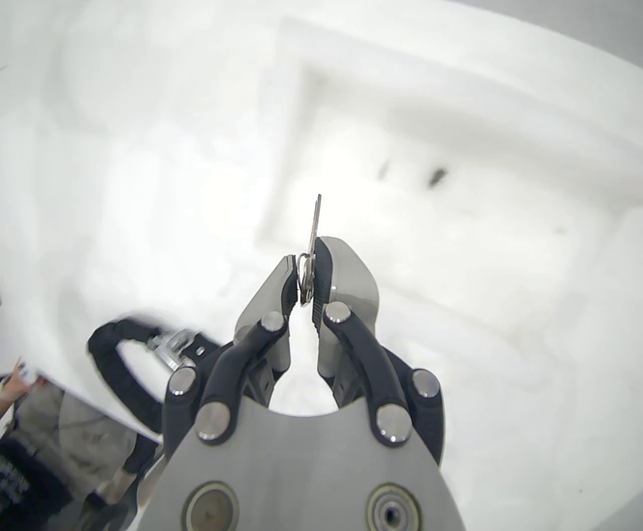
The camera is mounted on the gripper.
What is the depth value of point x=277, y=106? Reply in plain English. Relative to the camera, point x=277, y=106 sits at a depth of 7.3 inches.
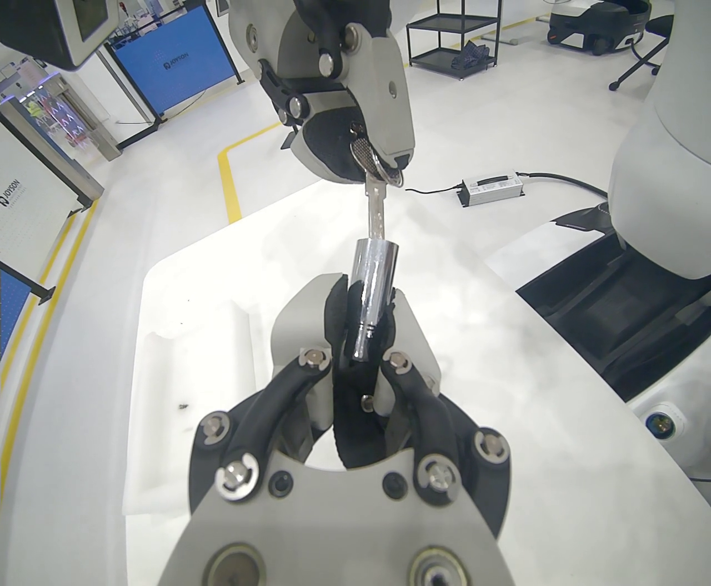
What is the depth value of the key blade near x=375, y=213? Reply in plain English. Relative to the camera, the key blade near x=375, y=213 sits at a depth of 5.0 inches.
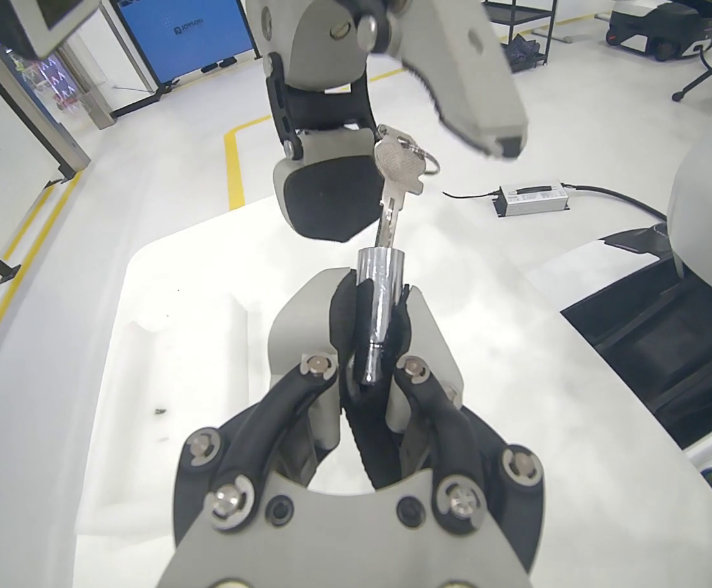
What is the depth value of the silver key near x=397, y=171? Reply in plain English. Relative to the camera, the silver key near x=397, y=171 sits at a depth of 4.4 inches.
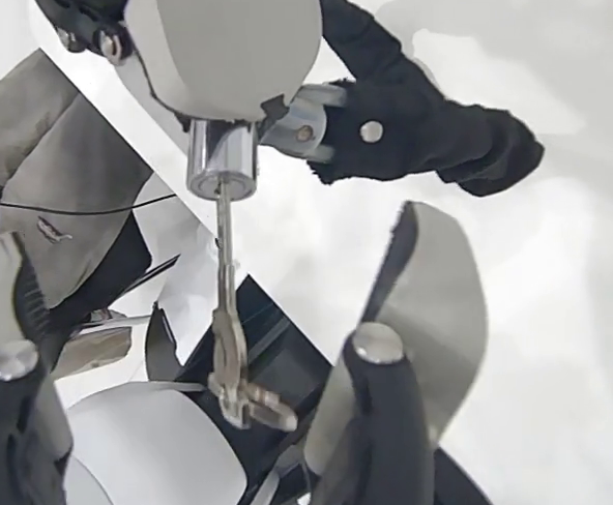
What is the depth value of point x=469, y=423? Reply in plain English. Relative to the camera, point x=469, y=423 sits at a depth of 15.3 inches.
